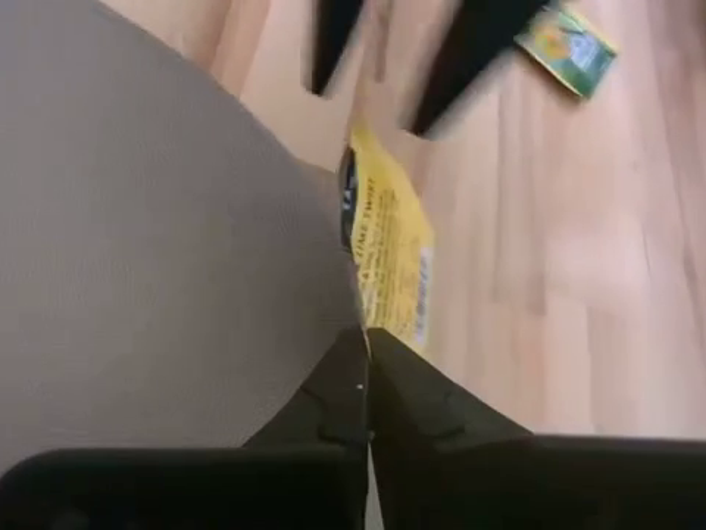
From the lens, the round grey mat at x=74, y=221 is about 13 centimeters away.
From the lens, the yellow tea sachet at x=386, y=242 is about 12 centimeters away.
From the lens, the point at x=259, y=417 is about 14 centimeters away.
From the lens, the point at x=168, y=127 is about 15 centimeters away.
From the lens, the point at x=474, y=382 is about 17 centimeters away.
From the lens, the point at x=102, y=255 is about 13 centimeters away.
